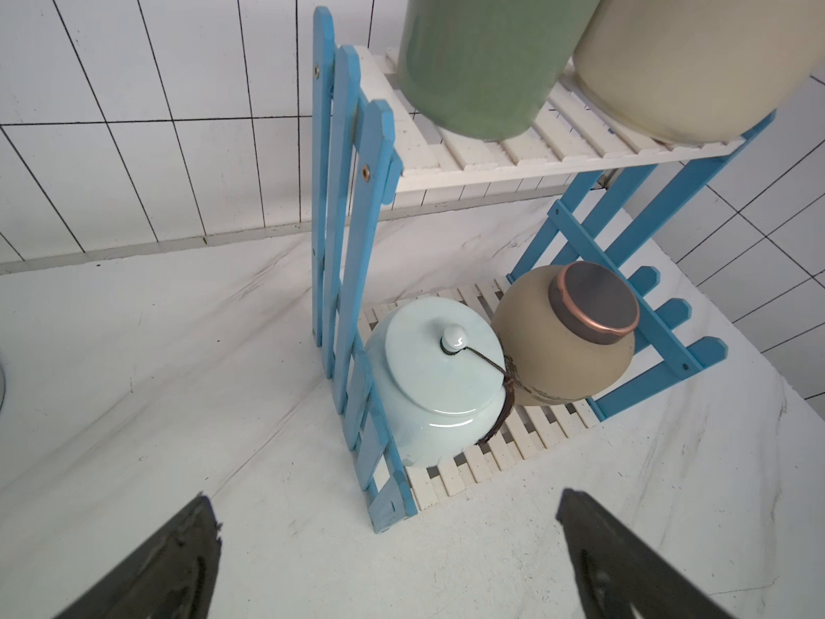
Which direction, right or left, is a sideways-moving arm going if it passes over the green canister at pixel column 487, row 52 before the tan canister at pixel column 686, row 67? right
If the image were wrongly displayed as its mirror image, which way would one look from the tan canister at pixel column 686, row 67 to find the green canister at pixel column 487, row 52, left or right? right
